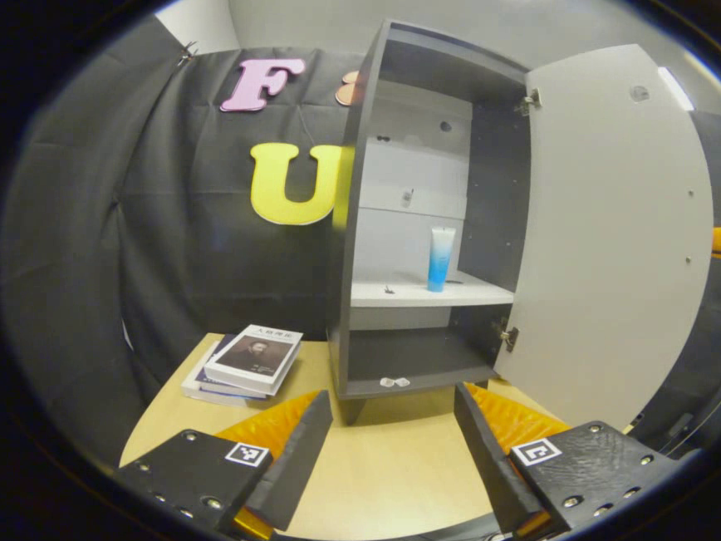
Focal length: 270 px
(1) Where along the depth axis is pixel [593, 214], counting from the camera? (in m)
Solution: 0.303 meters
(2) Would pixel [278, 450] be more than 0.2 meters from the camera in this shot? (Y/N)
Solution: N
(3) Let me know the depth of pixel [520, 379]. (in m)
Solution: 0.443 meters
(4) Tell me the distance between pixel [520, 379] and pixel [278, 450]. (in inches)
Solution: 21.5 inches
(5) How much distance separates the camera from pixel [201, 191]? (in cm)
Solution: 77.9 centimeters
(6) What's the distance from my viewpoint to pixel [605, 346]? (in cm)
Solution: 26.2 centimeters
